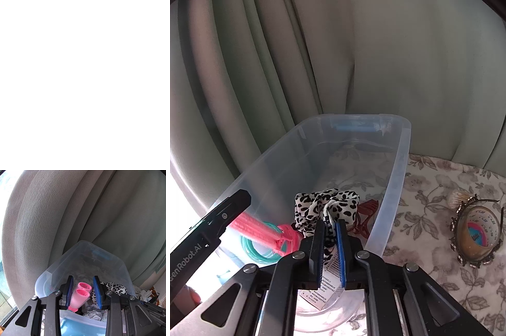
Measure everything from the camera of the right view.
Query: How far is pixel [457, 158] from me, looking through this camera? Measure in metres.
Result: Approximately 0.324 metres.
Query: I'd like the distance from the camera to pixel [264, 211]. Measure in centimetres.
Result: It's 23.2 centimetres away.
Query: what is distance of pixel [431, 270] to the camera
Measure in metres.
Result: Around 0.184 metres.
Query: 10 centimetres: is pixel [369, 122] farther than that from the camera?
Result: Yes
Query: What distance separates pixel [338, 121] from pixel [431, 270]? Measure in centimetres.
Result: Estimated: 31.6 centimetres.
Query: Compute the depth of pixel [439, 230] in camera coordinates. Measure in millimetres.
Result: About 234 millimetres.
